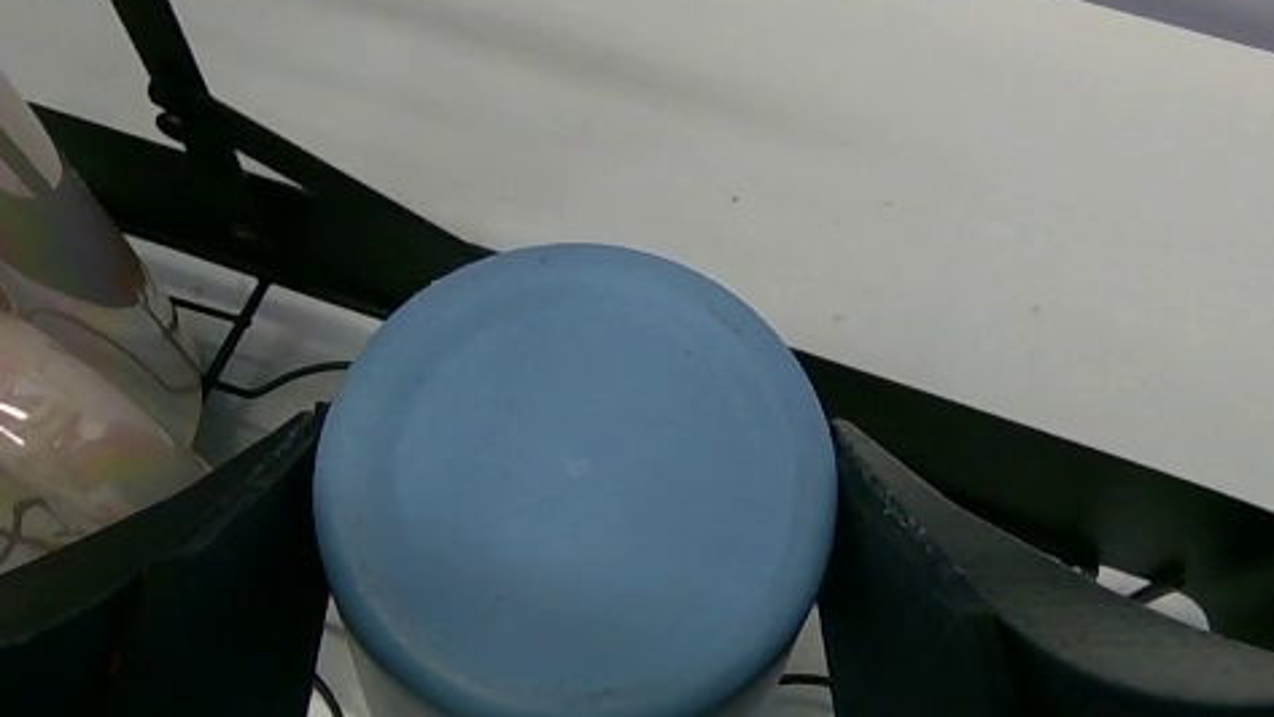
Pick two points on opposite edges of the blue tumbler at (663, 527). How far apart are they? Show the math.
Actual span ≈ 5.6 cm
Endpoints: (349, 624), (833, 476)
Span in pixels = √((833 − 349)² + (624 − 476)²) = 506 px
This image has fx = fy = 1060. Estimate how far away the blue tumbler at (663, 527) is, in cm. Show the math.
Distance = focal length × actual span / span in pixels = 1060 × 5.6 / 506 = 11.7 cm
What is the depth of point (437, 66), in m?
0.341
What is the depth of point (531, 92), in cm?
33.8
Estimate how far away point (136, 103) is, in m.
0.327
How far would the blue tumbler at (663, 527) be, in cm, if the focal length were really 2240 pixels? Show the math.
Distance = focal length × actual span / span in pixels = 2240 × 5.6 / 506 = 24.8 cm
